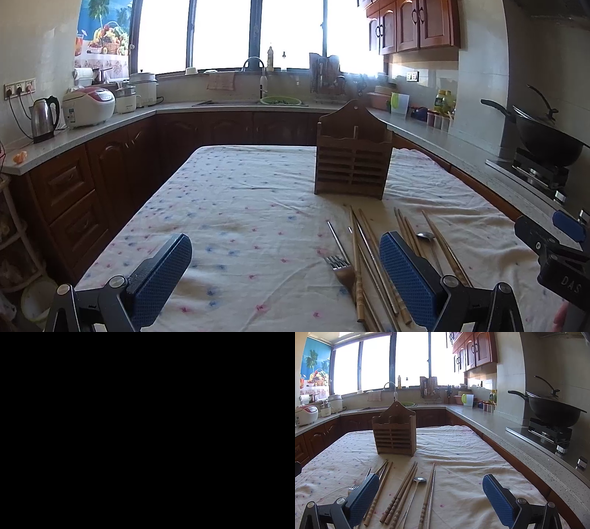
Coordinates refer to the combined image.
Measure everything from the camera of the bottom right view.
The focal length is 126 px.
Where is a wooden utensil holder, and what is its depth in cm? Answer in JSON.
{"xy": [395, 430], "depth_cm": 40.6}
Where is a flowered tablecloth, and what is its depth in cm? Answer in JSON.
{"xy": [468, 461], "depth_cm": 37.9}
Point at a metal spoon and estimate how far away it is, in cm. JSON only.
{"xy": [411, 500], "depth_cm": 23.8}
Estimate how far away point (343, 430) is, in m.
1.435
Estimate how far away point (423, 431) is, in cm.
68.2
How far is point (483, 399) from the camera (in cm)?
154.9
